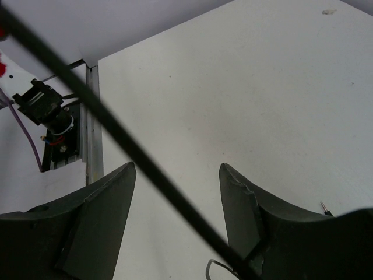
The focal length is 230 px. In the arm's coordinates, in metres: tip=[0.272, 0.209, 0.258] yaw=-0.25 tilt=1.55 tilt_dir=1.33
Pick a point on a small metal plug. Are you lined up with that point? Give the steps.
Small metal plug: pixel (324, 209)
Spot straight below the gripper: (222, 253)
Error right in the image ≈ 0.154 m
Error up in the image ≈ 0.050 m
Image right, in the arm's axes = (cos(yaw), sin(yaw)) = (cos(-0.25), sin(-0.25)) = (0.969, -0.247)
Image up, in the arm's axes = (-sin(yaw), cos(yaw)) = (0.247, 0.969)
Move = error right · image right + error up · image up = 0.154 · (0.969, -0.247) + 0.050 · (0.247, 0.969) = (0.162, 0.010) m
Target = tip + move = (0.272, 0.209) + (0.162, 0.010) = (0.434, 0.219) m
Distance to move = √(0.162² + 0.010²) = 0.162 m
Lined up (within 0.02 m)? 0.162 ≥ 0.02, so no
